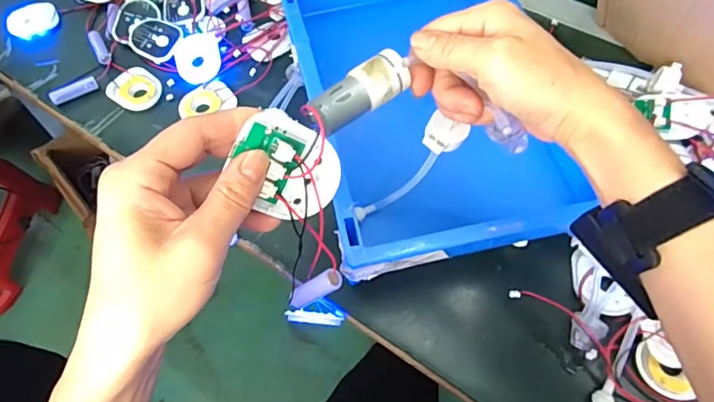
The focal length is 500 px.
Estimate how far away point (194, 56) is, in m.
0.543
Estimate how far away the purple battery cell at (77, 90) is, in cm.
53.9
